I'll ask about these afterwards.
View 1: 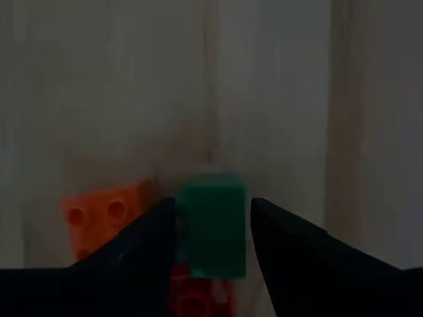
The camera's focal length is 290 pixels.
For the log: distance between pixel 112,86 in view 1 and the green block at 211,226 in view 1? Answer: 0.073 m
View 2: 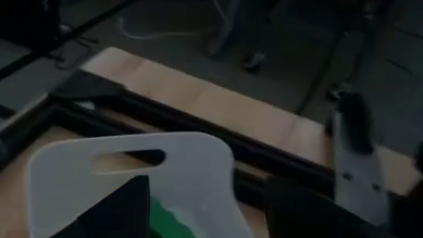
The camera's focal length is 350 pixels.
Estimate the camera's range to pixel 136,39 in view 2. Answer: 2.252 m
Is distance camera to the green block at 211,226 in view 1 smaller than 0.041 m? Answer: No
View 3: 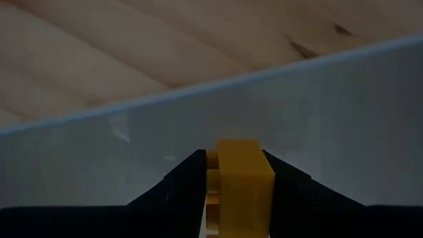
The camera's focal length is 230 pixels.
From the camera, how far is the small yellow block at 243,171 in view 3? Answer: 0.078 m
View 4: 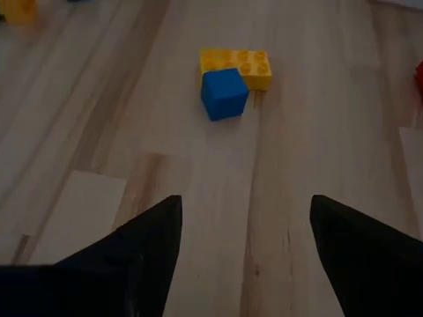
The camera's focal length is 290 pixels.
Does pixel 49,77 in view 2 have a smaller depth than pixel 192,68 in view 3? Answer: No
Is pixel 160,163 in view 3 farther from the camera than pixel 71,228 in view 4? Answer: No
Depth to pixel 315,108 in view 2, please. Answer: 2.073 m
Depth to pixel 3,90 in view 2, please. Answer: 1.616 m
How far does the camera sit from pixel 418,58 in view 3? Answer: 0.117 m
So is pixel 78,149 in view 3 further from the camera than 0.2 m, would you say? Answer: No
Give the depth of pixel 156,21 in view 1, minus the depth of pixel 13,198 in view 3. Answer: -0.023 m
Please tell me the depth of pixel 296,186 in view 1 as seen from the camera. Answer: 0.122 m
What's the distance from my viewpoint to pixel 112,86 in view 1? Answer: 0.120 m
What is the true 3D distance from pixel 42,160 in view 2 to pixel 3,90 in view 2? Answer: 1.678 m
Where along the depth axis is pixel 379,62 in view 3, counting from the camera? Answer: 0.118 m
